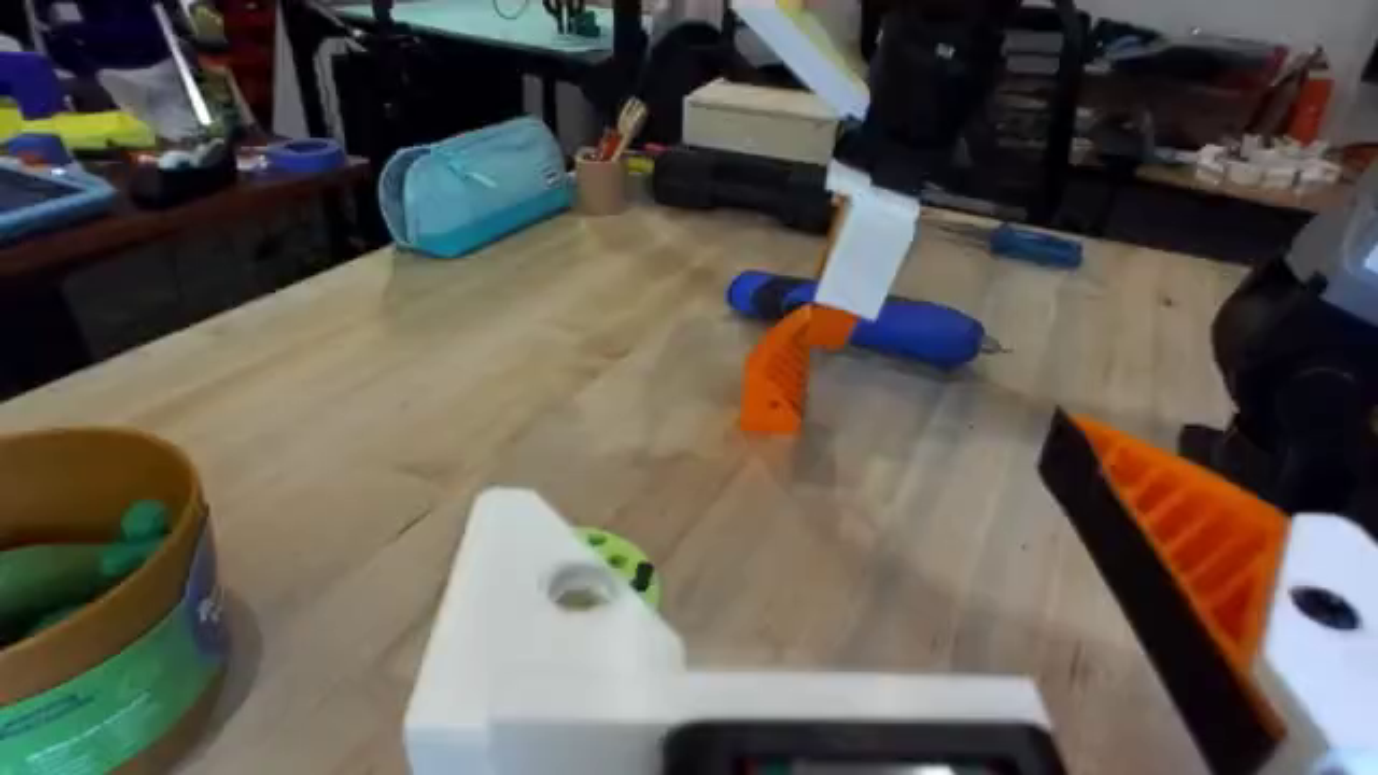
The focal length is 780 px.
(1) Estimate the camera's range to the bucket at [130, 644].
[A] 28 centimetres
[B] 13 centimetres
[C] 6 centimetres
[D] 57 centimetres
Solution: A
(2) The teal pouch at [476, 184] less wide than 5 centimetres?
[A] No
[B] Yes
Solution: A
